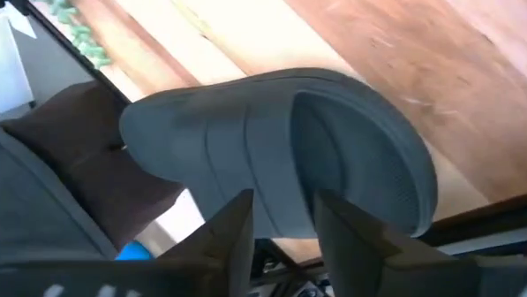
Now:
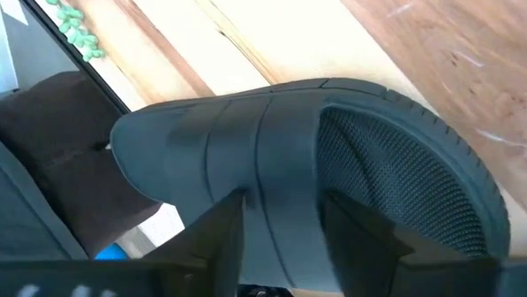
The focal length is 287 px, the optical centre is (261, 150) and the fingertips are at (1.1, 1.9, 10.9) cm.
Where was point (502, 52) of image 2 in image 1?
[404, 35]
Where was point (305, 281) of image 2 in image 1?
[290, 232]
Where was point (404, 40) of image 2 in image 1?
[336, 30]
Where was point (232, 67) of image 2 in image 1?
[213, 62]
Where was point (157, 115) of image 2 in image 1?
[158, 103]
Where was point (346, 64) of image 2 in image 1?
[300, 53]
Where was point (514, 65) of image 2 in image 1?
[413, 44]
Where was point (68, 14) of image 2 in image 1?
[78, 30]
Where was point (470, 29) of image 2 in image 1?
[379, 20]
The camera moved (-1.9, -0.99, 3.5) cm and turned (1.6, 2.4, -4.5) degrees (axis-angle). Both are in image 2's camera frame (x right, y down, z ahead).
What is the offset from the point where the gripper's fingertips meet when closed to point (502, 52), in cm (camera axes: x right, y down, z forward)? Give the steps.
Match in image 1: (404, 35)
Lens distortion: small
Without the rotation = (404, 35) rotated by (-1.6, -2.4, 4.5) degrees = (396, 57)
Parallax in x = 396 - 502 = -106 px
Pixels from centre = 396 - 261 = 135 px
Depth = (focal length · move right - pixels from centre · move ahead) / parallax = (287 · (-1.9) - 135 · 3.5) / (-106) = (-545.3 - 472.5) / (-106) = -1017.8 / (-106) = 9.6 cm
Right of the camera = (x - centre x) · depth / focal length = (502 - 261) · 9.6 / 287 = 8.1 cm
Down from the camera = (y - centre y) · depth / focal length = (52 - 150) · 9.6 / 287 = -3.3 cm
Offset = (right, down, depth) - fingertips = (8.1, -3.3, 9.6) - (1.1, 1.9, 10.9) = (7.0, -5.2, -1.3) cm
Between the fingers? no
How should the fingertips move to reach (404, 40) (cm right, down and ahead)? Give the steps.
Match in image 1: (336, 30)
Lens distortion: small
Without the rotation = (336, 30) rotated by (-1.6, -2.4, 4.5) degrees = (331, 46)
Parallax in x = 331 - 404 = -73 px
Pixels from centre = 331 - 261 = 70 px
Depth = (focal length · move right - pixels from centre · move ahead) / parallax = (287 · (-1.9) - 70 · 3.5) / (-73) = (-545.3 - 245) / (-73) = -790.3 / (-73) = 10.8 cm
Right of the camera = (x - centre x) · depth / focal length = (404 - 261) · 10.8 / 287 = 5.4 cm
Down from the camera = (y - centre y) · depth / focal length = (40 - 150) · 10.8 / 287 = -4.1 cm
Offset = (right, down, depth) - fingertips = (5.4, -4.1, 10.8) - (1.1, 1.9, 10.9) = (4.3, -6.0, -0.1) cm
Between the fingers? no
